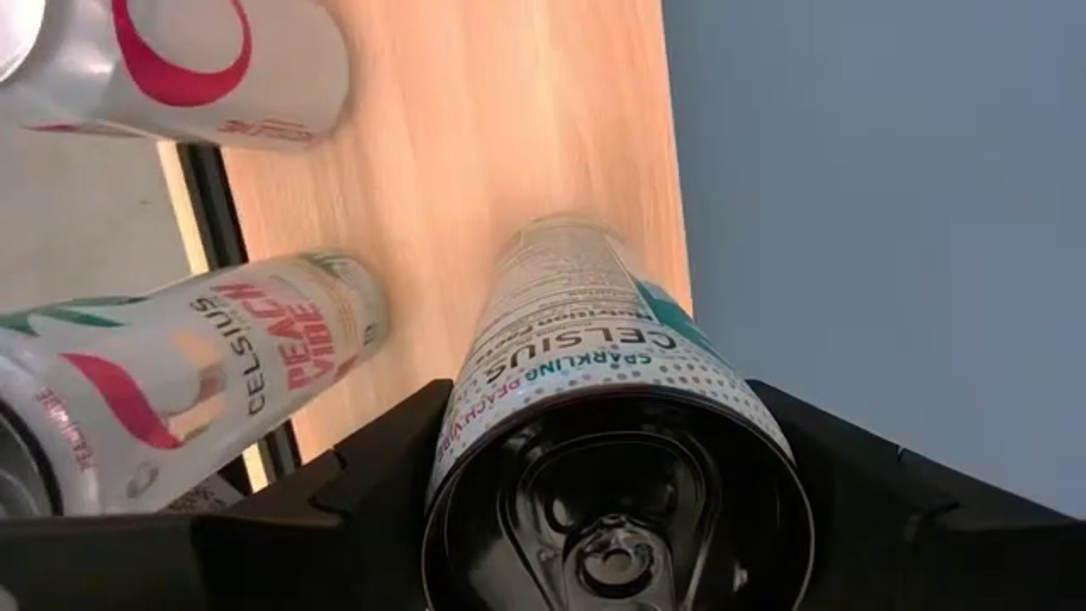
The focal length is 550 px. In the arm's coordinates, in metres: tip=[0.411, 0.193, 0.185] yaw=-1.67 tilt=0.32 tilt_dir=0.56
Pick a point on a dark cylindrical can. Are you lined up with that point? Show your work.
Dark cylindrical can: at (616, 494)
Where the gripper would land: (599, 406)
Gap right in the picture ~ 0.006 m
Gap up in the picture ~ -0.002 m
Picture right, in the arm's axes = (cos(yaw), sin(yaw)) = (cos(-1.67), sin(-1.67)) = (-0.099, -0.995)
Picture up, in the arm's axes = (-sin(yaw), cos(yaw)) = (0.995, -0.099)
Move = gap right * picture right + gap up * picture up = 0.006 * (-0.099, -0.995) + (-0.002) * (0.995, -0.099) = (-0.003, -0.006) m
Goal = tip + move = (0.411, 0.193) + (-0.003, -0.006) = (0.408, 0.187) m
Distance to move = sqrt((-0.003)**2 + (-0.006)**2) = 0.007 m
Lined up (within 0.02 m)? 0.007 < 0.02, so yes
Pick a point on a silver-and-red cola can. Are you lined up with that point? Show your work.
Silver-and-red cola can: at (153, 381)
Where the gripper would land: (599, 406)
Gap right in the picture ~ -0.093 m
Gap up in the picture ~ 0.005 m
Picture right, in the arm's axes = (cos(yaw), sin(yaw)) = (cos(-1.67), sin(-1.67)) = (-0.099, -0.995)
Picture up, in the arm's axes = (-sin(yaw), cos(yaw)) = (0.995, -0.099)
Move = gap right * picture right + gap up * picture up = -0.093 * (-0.099, -0.995) + 0.005 * (0.995, -0.099) = (0.014, 0.092) m
Goal = tip + move = (0.411, 0.193) + (0.014, 0.092) = (0.425, 0.285) m
Distance to move = sqrt(0.014**2 + 0.092**2) = 0.093 m
Lined up (within 0.02 m)? 0.093 >= 0.02, so no
